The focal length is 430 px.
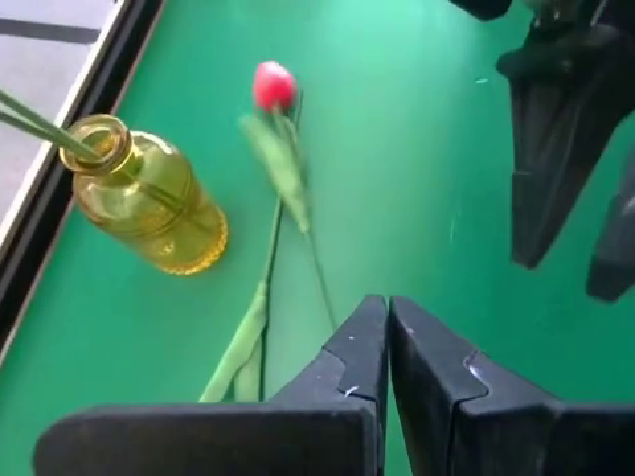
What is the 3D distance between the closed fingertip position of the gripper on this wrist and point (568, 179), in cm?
9.4

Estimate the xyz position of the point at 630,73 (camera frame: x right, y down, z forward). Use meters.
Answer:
(0.098, -0.052, 0.127)

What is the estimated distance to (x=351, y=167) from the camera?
1.123 feet

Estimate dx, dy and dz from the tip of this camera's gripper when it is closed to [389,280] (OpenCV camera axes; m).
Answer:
(0.035, 0.011, 0.198)

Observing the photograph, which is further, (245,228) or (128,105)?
(128,105)

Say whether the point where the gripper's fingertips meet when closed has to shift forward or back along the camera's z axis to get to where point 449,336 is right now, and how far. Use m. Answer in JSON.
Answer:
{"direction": "back", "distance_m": 0.031}

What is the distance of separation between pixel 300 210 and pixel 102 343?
169 millimetres

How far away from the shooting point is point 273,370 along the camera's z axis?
29.1cm

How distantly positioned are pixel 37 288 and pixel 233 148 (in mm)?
179

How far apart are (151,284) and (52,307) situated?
72 millimetres

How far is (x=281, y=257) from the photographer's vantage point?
32.0 centimetres

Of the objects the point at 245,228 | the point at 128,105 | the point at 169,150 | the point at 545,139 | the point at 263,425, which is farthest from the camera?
the point at 128,105

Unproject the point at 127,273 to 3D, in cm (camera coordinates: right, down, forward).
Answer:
(-14.0, 2.6, 32.6)

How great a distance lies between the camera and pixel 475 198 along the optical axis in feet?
1.061

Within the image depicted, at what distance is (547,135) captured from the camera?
15.5cm

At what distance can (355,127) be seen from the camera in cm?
35.6

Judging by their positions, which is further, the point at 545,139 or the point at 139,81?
the point at 139,81

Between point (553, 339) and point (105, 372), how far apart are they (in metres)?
0.308

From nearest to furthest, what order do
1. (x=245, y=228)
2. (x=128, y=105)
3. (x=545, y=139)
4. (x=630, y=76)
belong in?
1. (x=630, y=76)
2. (x=545, y=139)
3. (x=245, y=228)
4. (x=128, y=105)

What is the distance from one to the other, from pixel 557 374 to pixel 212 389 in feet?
0.743

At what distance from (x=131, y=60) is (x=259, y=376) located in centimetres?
30.6

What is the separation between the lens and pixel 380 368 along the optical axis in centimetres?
6.7

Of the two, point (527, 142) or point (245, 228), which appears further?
point (245, 228)

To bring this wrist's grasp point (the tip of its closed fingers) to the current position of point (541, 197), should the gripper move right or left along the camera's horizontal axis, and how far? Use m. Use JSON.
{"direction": "right", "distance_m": 0.066}

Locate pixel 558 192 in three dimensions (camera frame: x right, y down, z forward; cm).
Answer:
(8.8, -1.7, 15.1)

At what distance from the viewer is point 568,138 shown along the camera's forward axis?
149 mm

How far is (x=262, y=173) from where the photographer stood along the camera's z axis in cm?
34.7
